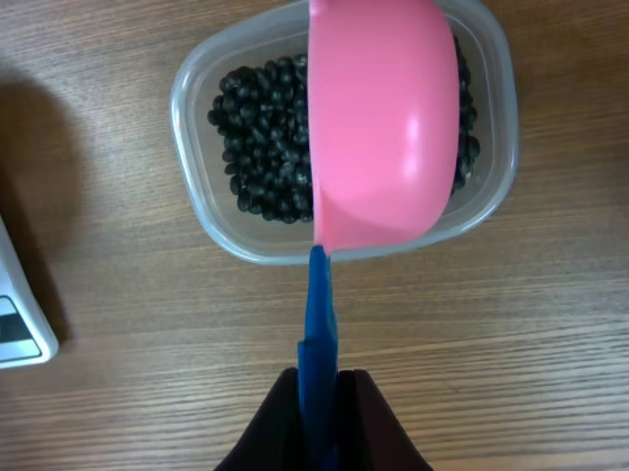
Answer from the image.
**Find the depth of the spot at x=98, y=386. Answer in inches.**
13.9 in

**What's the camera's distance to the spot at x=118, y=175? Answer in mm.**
298 mm

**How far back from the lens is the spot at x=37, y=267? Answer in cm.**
32.7 cm

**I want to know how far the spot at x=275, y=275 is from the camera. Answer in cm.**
30.5 cm

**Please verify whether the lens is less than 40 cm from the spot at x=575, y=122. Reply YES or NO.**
YES

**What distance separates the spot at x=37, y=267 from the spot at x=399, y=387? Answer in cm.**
28.9 cm

